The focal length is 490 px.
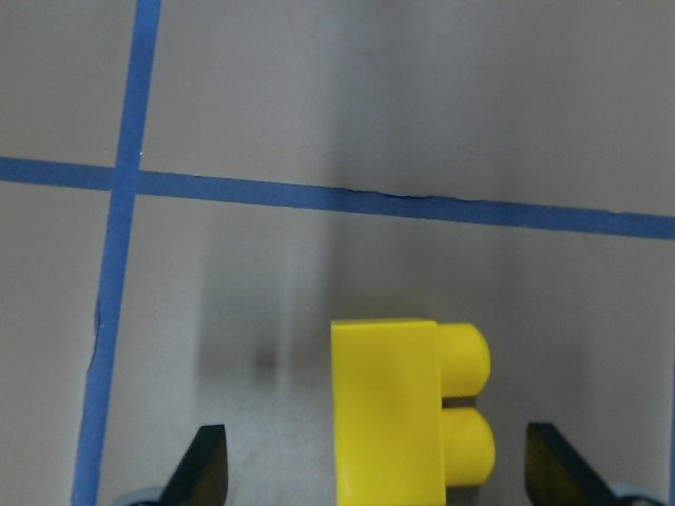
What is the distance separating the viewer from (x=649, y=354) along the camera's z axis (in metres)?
0.206

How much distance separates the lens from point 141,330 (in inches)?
7.91

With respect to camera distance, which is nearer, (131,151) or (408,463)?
(408,463)

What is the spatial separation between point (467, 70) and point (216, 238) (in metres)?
0.126

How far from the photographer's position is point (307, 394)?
202 millimetres

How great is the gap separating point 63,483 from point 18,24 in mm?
189

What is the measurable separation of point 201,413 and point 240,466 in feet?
0.088

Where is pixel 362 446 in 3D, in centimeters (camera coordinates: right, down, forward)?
(0.6, 6.6, 16.8)

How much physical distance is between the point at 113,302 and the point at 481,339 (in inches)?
5.77

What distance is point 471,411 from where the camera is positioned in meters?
0.186

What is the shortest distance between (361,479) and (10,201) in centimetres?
17.5

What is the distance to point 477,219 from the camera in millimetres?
205

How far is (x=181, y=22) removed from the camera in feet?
0.668

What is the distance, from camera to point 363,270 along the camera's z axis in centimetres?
20.4

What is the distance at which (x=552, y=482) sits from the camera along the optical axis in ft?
0.400

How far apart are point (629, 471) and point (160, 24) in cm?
26.9

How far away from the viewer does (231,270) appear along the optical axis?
7.98 inches

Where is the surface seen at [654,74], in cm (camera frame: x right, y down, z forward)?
(13.1, -7.6, 20.9)

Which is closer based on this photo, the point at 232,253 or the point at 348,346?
the point at 348,346

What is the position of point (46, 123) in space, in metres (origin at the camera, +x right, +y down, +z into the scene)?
(-0.122, -0.052, 0.201)

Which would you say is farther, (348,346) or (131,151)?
(131,151)
